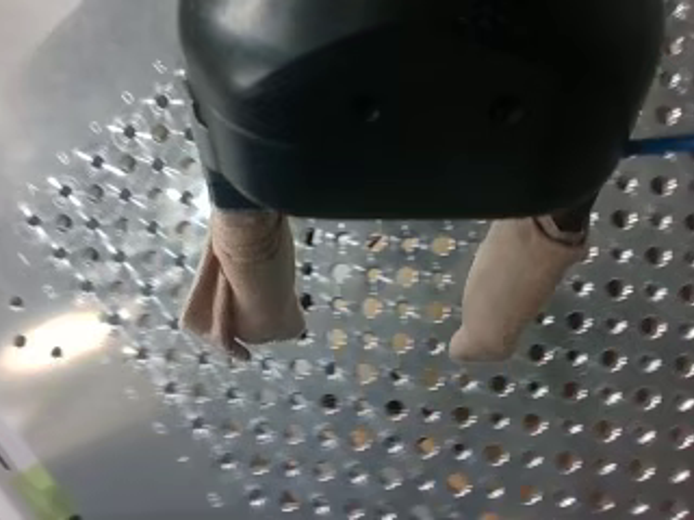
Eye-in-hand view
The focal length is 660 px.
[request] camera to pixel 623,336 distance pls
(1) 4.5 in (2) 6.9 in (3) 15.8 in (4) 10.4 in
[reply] 4
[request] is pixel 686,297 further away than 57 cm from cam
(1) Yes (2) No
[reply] 2
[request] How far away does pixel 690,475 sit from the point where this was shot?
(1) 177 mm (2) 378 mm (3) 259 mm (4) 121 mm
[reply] 3
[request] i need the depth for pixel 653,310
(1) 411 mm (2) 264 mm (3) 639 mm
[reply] 2
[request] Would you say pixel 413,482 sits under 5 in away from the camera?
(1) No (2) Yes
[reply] 1
